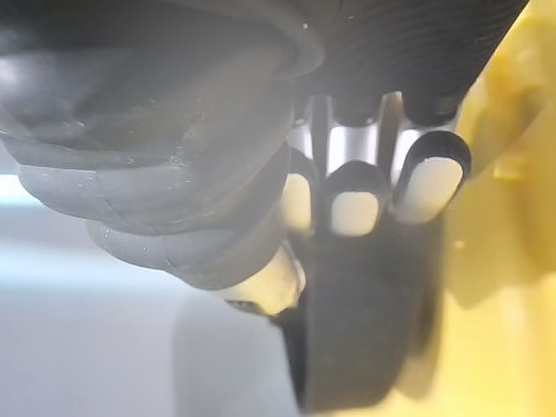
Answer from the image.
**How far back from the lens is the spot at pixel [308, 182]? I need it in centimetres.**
The camera is 10.9 cm from the spot at pixel [308, 182].

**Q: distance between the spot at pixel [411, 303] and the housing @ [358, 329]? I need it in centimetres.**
They're about 2.3 cm apart.

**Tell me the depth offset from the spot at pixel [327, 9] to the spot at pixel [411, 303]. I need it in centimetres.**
6.2 cm more distance.

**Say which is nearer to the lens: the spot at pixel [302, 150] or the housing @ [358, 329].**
the spot at pixel [302, 150]

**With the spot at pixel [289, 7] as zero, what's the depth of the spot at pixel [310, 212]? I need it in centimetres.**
About 5.3 cm further away.

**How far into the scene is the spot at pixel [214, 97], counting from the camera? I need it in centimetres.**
I'd estimate 5.6 cm.

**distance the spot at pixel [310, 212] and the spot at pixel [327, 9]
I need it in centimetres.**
It comes to 5.9 cm.

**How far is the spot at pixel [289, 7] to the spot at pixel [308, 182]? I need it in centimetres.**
About 5.6 cm.

